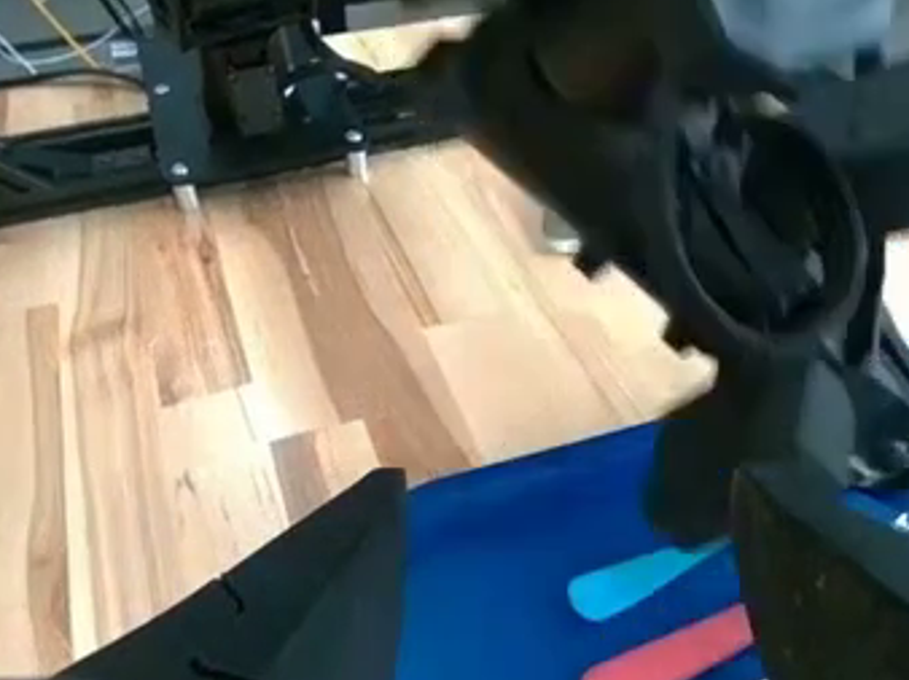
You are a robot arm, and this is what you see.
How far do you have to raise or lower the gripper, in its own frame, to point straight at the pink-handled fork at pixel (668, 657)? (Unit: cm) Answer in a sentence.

It's 15.9 centimetres down in the gripper's frame.

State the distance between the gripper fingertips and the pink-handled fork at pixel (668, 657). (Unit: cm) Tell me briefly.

23.2 centimetres in a straight line.

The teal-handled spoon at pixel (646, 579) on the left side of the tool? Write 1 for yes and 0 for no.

0

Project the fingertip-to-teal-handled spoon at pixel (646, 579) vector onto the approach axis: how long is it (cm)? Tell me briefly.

Approx. 19.5 centimetres.

